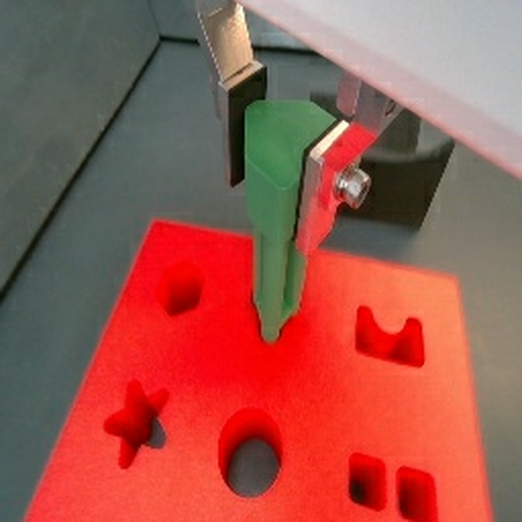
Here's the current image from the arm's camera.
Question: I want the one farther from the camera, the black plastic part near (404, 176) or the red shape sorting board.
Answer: the black plastic part

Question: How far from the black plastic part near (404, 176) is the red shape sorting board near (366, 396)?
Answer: 157 millimeters

